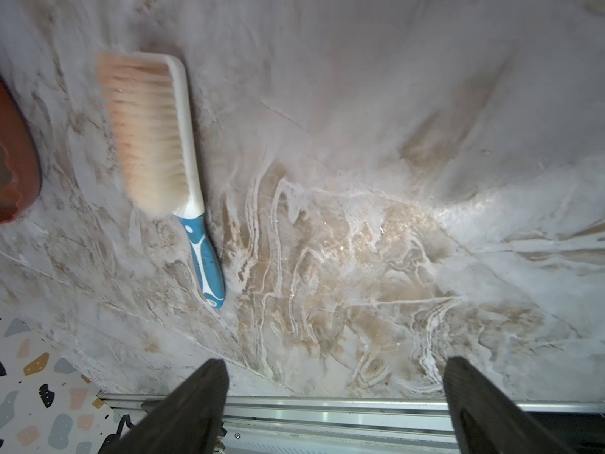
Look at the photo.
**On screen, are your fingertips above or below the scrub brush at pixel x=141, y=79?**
In the camera image, the fingertips are below the scrub brush at pixel x=141, y=79.

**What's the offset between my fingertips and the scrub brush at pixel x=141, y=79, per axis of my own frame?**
Along the gripper's own axes, the scrub brush is offset from the fingertips by 10.1cm to the left, 9.2cm up and 8.4cm forward.

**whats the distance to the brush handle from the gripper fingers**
The separation between the fingertips and the brush handle measures 15.8cm.

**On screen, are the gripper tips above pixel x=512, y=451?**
Yes.

